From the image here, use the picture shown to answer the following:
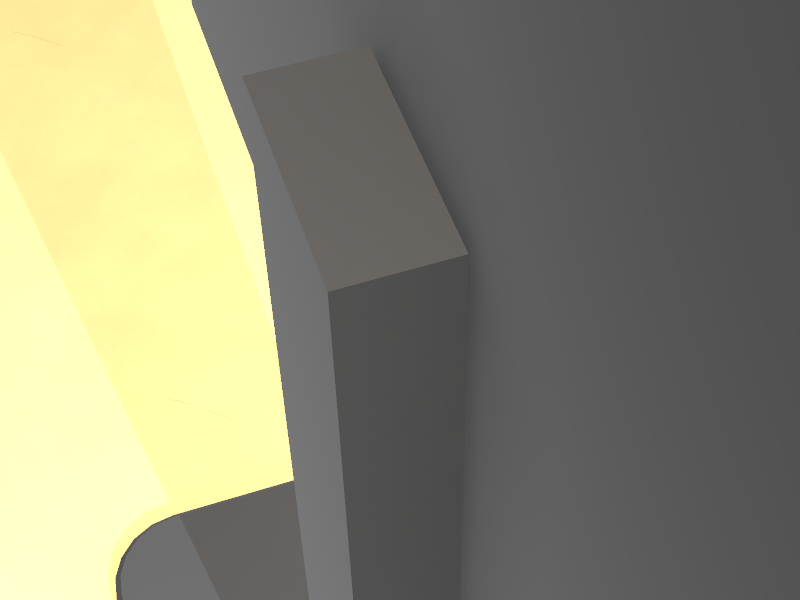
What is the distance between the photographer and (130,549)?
0.55 metres

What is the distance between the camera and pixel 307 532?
16.22 inches

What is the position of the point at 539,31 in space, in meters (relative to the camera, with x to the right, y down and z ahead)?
(0.018, -0.035, 0.209)

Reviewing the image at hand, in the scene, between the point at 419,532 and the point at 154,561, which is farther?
the point at 154,561

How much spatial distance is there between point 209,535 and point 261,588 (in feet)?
0.09

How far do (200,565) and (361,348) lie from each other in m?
0.28

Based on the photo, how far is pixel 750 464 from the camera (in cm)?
17.8

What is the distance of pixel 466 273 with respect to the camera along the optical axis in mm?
276

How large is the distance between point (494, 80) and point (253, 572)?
13.18 inches

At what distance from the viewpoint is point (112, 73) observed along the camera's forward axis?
2.321 feet

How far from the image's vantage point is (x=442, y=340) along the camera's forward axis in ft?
0.95

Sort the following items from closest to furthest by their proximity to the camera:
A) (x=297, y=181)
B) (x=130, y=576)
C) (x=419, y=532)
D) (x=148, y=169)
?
(x=297, y=181) < (x=419, y=532) < (x=130, y=576) < (x=148, y=169)

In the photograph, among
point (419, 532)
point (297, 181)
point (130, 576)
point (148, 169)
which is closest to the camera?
point (297, 181)

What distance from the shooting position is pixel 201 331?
2.024 feet

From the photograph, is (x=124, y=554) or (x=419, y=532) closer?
(x=419, y=532)

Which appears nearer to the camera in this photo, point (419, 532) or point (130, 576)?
point (419, 532)

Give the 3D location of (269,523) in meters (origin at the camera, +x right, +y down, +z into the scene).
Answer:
(-0.045, 0.077, 0.552)

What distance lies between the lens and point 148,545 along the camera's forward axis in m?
0.55

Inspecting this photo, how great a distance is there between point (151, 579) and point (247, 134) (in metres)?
0.15

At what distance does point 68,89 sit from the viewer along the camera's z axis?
702 mm

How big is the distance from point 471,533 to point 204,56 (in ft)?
1.36

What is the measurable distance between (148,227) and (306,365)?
342mm

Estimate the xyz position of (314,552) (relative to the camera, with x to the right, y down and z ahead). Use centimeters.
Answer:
(-2.2, 6.4, 40.8)
